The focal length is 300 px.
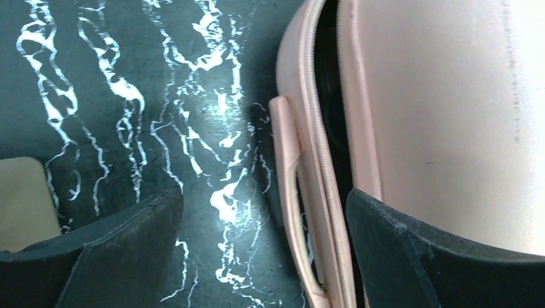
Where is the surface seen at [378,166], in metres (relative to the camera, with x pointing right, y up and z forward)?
(0.056, -0.007, 0.158)

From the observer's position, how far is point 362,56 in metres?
0.152

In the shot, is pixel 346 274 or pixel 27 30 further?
pixel 27 30

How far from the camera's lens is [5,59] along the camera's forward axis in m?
0.235

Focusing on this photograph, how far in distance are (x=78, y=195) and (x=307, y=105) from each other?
0.728 feet

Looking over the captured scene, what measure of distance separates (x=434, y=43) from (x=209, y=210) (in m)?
0.239

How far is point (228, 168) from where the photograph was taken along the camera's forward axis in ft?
0.965

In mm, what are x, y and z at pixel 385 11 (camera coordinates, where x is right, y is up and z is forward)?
(53, 66, 138)

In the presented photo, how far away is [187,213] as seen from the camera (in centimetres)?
28.8

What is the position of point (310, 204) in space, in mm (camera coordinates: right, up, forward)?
(29, -38, 226)

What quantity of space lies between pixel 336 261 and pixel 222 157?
146mm

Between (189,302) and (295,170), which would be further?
(189,302)

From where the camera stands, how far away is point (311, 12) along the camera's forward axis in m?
0.181

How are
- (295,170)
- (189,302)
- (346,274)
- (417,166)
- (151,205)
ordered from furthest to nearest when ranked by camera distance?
1. (189,302)
2. (295,170)
3. (346,274)
4. (417,166)
5. (151,205)

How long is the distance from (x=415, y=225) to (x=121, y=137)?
25.2cm

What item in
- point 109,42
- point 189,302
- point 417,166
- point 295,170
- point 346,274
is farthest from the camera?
point 189,302

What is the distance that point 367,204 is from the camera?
119 millimetres

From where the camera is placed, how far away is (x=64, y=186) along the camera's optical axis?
0.843 feet

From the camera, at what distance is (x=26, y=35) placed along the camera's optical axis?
0.238 meters

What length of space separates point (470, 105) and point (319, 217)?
0.411ft

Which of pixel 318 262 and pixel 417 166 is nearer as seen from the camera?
pixel 417 166

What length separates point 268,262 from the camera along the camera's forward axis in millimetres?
316

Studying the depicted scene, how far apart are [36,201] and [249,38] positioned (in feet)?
0.747
